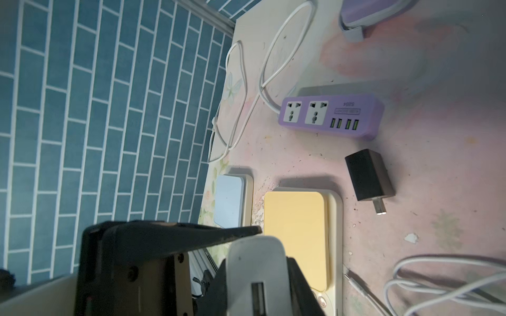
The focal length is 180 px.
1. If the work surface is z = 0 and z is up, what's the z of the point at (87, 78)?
About 35 cm.
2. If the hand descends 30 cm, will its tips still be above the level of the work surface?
No.
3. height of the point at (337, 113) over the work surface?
About 3 cm.
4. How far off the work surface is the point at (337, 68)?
About 0 cm.
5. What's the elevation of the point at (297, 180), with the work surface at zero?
About 0 cm.
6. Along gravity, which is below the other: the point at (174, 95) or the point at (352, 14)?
The point at (352, 14).
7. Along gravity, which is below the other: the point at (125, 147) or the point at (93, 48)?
The point at (125, 147).
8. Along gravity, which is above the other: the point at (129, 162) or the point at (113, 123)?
The point at (113, 123).
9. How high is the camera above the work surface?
About 26 cm.
